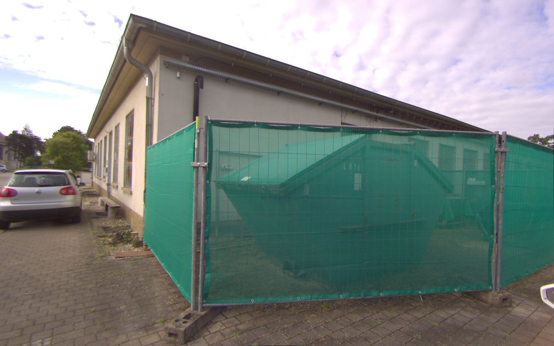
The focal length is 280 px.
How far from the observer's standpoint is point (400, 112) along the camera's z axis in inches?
417

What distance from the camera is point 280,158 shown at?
301 cm

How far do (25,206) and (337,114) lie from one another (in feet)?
28.3

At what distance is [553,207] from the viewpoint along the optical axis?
185 inches

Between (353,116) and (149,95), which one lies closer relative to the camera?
(149,95)

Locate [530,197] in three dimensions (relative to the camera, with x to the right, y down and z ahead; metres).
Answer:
(3.70, 0.31, 4.18)

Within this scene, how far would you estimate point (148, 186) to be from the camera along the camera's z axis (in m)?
4.77

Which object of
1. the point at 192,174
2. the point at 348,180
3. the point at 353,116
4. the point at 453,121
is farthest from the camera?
the point at 453,121

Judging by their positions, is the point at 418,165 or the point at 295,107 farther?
the point at 295,107

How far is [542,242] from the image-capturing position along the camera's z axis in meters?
4.51

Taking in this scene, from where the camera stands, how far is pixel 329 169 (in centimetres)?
321

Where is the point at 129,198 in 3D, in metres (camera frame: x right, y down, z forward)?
(-4.10, 0.63, 7.80)

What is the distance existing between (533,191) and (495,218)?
141 centimetres

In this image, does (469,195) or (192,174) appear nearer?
(192,174)

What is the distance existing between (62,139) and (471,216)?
82435 millimetres

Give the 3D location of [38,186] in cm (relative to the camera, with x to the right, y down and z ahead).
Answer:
(-609, 28, 719)

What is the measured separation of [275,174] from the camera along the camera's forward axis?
2963 mm

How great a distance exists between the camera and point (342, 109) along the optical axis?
29.2 feet

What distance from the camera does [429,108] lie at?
35.1 ft

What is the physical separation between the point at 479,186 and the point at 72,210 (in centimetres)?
920

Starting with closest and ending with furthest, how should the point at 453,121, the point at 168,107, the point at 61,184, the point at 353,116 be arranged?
the point at 168,107, the point at 61,184, the point at 353,116, the point at 453,121

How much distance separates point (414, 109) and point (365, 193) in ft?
28.3

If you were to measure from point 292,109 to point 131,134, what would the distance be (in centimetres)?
445
